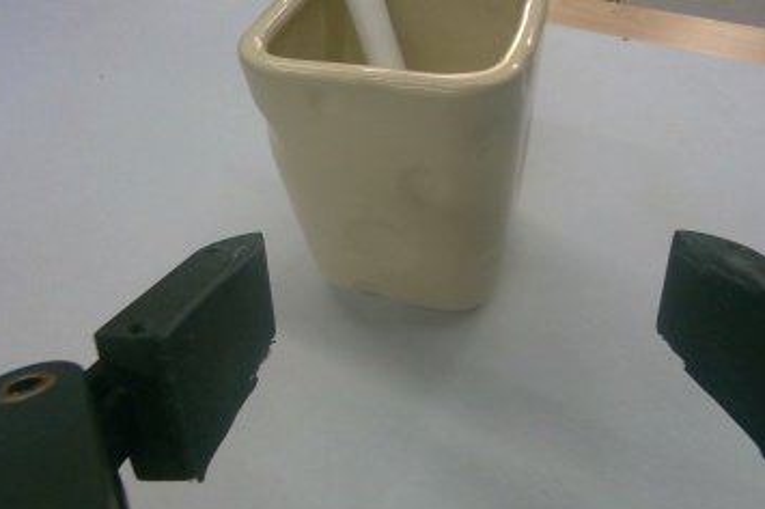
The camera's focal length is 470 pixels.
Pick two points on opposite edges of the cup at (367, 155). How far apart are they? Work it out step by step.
Real span ≈ 7.8 cm
Opposite edges: (274, 155), (524, 155)
Apparent span = 524 − 274 = 250 px
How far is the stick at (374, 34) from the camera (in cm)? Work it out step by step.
Real span ≈ 1.2 cm
Opposite edges: (360, 39), (393, 28)
Apparent span = √((393 − 360)² + (39 − 28)²) = 35 px
Depth = focal length × real span / apparent span = 470 × 1.2 / 35 = 16.1 cm
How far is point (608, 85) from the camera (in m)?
0.301
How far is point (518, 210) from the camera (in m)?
0.236
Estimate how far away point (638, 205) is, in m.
0.236
